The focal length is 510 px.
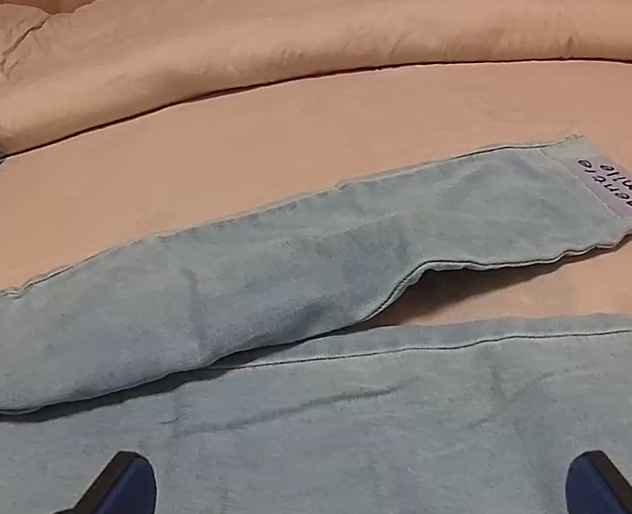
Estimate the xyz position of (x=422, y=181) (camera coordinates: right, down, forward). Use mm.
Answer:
(81, -59, 386)

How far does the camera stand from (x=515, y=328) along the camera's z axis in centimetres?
25.2

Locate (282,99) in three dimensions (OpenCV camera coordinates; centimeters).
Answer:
(-4.2, -19.0, 59.5)

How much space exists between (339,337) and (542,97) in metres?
0.39

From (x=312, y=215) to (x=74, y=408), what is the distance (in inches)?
8.33

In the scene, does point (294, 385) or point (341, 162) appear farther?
point (341, 162)

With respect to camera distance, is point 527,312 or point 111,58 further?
point 111,58

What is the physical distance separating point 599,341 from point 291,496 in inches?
6.78

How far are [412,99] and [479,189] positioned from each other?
204 millimetres

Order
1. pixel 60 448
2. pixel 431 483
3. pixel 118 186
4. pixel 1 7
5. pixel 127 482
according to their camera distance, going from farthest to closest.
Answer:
pixel 1 7, pixel 118 186, pixel 60 448, pixel 431 483, pixel 127 482

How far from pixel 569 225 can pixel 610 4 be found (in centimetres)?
49.7

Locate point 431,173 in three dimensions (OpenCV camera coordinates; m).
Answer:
(0.090, -0.066, 0.390)

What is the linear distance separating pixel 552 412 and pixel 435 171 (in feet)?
0.77

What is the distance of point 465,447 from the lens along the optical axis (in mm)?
203

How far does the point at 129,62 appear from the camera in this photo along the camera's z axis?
0.65 meters

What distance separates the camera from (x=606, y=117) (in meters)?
0.44

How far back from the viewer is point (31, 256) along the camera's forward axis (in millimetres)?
433

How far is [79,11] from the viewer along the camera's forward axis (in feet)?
3.83

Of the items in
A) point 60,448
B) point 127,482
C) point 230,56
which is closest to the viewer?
point 127,482

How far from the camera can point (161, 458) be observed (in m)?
0.23

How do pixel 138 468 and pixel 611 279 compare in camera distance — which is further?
pixel 611 279

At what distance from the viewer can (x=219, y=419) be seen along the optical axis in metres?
0.24

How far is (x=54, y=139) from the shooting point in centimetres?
68.6
